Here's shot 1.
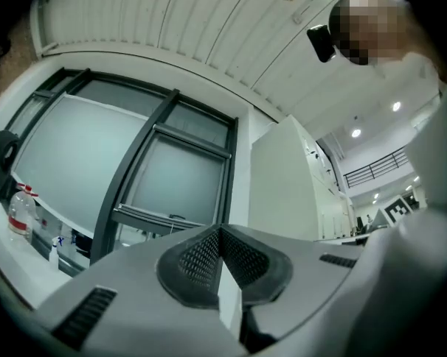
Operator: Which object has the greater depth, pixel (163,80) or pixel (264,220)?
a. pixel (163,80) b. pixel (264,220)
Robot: a. pixel (163,80)
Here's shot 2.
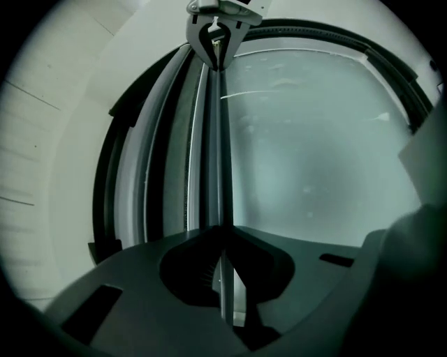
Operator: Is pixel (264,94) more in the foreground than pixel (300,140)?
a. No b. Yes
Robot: a. No
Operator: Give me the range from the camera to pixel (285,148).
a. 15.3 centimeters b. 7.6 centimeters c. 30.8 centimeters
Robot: a. 15.3 centimeters
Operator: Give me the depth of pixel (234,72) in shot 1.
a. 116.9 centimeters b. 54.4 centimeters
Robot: a. 116.9 centimeters
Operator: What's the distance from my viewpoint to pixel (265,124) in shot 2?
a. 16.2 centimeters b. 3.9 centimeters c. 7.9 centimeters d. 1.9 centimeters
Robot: a. 16.2 centimeters
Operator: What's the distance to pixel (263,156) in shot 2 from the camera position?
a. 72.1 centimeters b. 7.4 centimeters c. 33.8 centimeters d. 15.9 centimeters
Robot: d. 15.9 centimeters
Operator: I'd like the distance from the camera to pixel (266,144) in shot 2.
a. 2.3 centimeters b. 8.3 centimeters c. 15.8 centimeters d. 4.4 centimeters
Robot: c. 15.8 centimeters
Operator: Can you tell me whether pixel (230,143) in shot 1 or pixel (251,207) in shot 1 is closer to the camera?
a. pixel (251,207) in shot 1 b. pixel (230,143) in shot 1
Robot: a. pixel (251,207) in shot 1
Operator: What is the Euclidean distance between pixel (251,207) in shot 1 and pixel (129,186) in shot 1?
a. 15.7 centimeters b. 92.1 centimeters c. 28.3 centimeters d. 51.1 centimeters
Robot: b. 92.1 centimeters
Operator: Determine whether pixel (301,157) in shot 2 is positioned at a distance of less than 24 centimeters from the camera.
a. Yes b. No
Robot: a. Yes
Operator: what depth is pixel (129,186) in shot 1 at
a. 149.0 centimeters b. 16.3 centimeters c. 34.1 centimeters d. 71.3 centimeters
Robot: d. 71.3 centimeters
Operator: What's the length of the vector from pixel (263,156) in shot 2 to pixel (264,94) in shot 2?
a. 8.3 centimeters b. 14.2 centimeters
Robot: b. 14.2 centimeters
